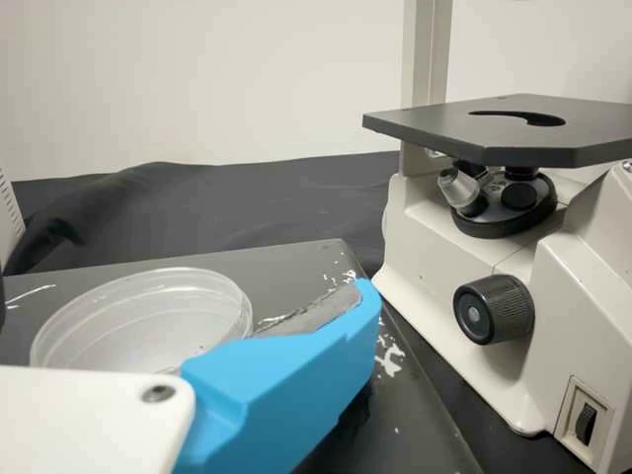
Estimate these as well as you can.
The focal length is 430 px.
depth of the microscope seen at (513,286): 26.6 centimetres.
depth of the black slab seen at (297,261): 25.3 centimetres.
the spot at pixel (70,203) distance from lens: 70.6 centimetres.
